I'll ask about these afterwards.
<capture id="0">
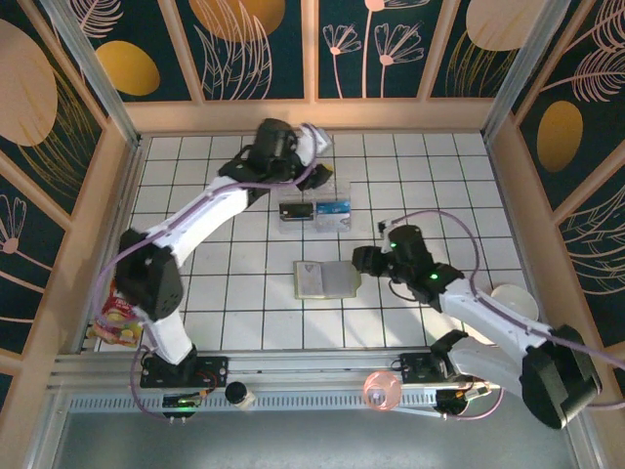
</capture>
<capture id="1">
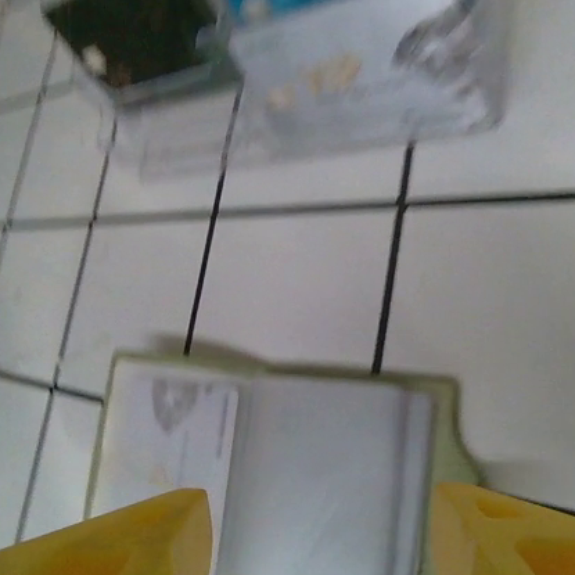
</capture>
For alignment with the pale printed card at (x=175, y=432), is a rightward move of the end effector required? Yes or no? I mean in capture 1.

no

